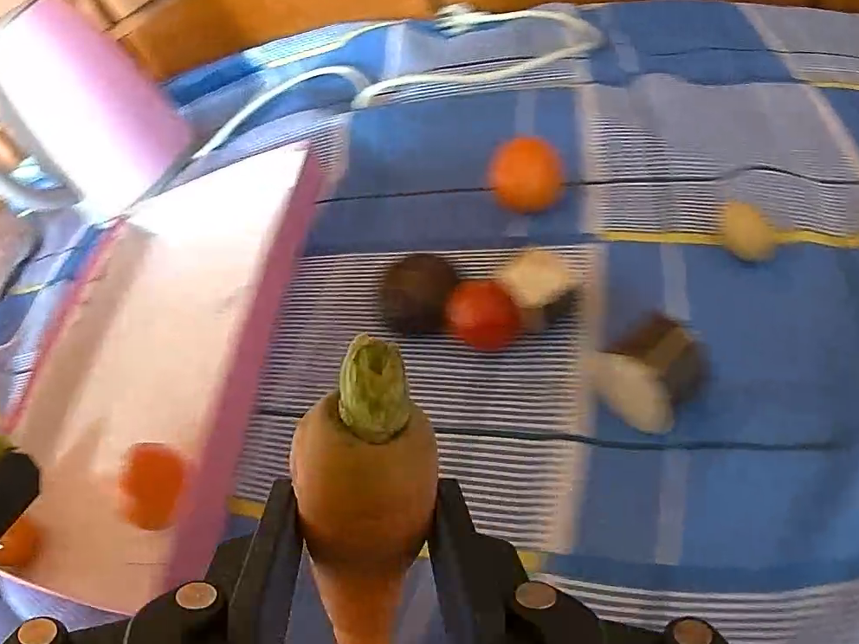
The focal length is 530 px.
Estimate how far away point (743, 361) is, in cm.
16.4
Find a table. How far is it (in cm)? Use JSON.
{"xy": [809, 441], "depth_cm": 13.2}
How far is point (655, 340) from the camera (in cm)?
15.3
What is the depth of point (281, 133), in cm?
39.4
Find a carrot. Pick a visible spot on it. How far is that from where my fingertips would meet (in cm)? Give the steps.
Where the fingertips would meet: pixel (367, 498), depth ≈ 12.9 cm
Carrot: pixel (363, 501), depth ≈ 9.9 cm
Forward = object depth - fingertip depth = 9.9 - 12.9 = -3.0 cm
Right of the fingertips ≈ -0.1 cm
Down from the fingertips ≈ -0.8 cm
Total distance = √(forward² + right² + down²) = √((-3.0)² + (-0.1)² + (-0.8)²) = 3.1 cm
